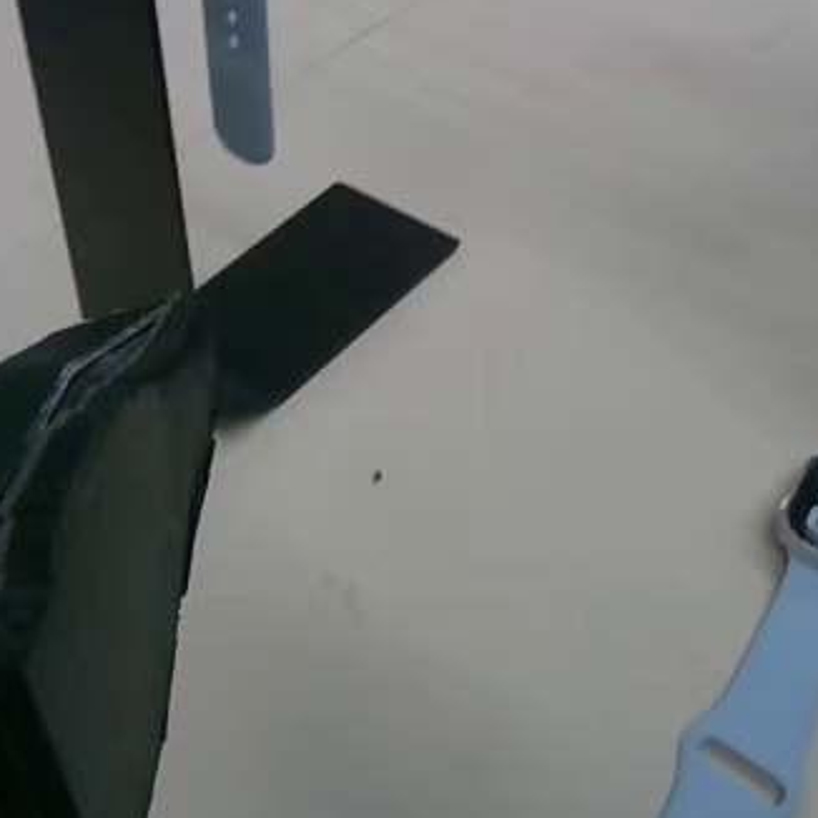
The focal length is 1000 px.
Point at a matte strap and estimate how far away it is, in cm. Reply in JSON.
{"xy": [766, 713], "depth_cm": 23.0}
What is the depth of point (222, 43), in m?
0.247
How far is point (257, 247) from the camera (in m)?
0.335
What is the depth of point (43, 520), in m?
0.060
